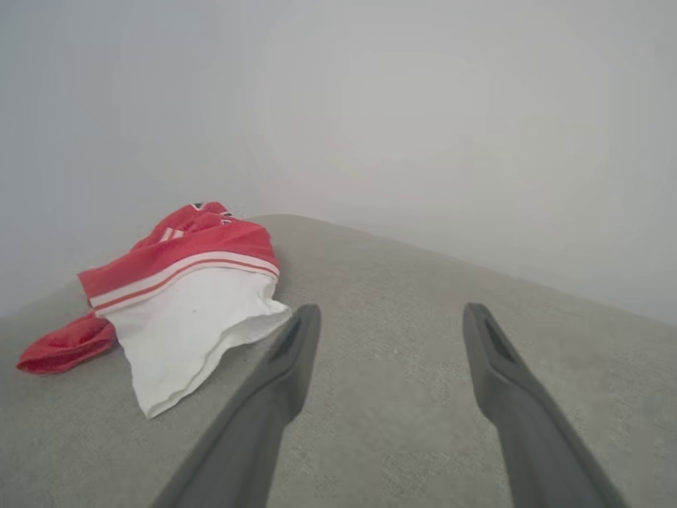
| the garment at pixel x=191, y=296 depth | 31.4 centimetres |
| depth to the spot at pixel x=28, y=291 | 82.9 centimetres |
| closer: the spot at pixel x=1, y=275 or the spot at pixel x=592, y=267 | The spot at pixel x=592, y=267 |
